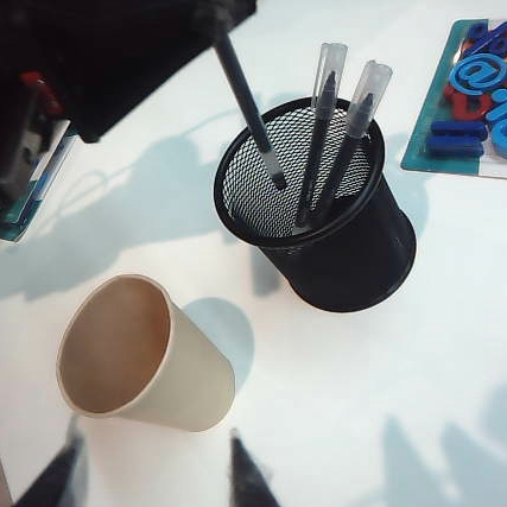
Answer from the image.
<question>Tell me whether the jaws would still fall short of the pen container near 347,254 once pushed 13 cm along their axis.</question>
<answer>Yes</answer>
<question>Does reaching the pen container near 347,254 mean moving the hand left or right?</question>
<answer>Right</answer>
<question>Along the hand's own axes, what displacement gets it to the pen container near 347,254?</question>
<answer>7.8 cm to the right, 7.1 cm down, 16.9 cm forward</answer>
